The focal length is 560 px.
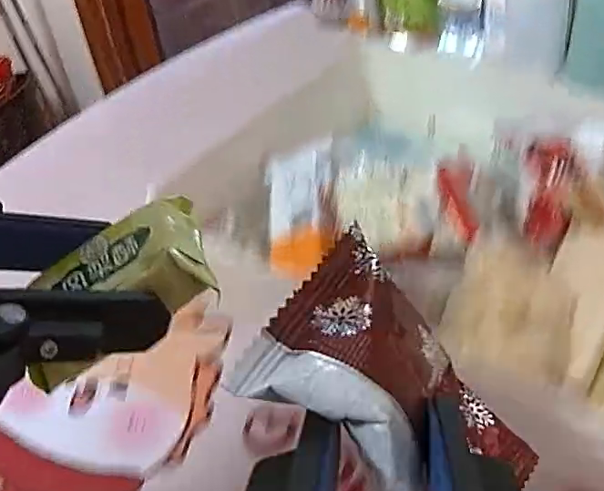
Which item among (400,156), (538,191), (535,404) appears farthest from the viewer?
(400,156)

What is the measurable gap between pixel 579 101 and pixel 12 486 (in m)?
0.45

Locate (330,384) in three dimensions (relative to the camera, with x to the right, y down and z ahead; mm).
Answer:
(5, 26, 101)

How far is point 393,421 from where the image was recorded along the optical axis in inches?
4.06

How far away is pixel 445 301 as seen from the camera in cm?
28.0

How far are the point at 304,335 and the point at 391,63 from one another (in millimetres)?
365

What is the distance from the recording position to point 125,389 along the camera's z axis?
1.086 ft

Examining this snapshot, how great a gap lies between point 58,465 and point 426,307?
237 mm

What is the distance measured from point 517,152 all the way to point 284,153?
0.17 m

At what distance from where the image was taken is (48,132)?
4.866 ft

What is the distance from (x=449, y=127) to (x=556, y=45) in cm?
19.9

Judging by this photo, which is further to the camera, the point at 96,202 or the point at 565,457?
the point at 96,202

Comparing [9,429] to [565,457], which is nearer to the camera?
[565,457]

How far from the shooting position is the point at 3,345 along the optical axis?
105mm

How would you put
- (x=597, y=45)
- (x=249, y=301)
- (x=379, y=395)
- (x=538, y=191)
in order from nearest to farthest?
(x=379, y=395)
(x=249, y=301)
(x=538, y=191)
(x=597, y=45)

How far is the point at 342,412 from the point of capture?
0.10 metres

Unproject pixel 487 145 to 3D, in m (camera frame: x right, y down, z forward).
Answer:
(0.145, -0.080, 0.416)

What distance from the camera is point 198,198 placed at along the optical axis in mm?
350

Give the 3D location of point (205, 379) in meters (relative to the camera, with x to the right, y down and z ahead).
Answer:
(-0.060, 0.080, 0.327)

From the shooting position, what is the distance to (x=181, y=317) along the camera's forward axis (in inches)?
14.46

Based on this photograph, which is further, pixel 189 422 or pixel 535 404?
pixel 189 422

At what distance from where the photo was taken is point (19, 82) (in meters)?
1.35

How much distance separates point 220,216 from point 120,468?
17.2 cm
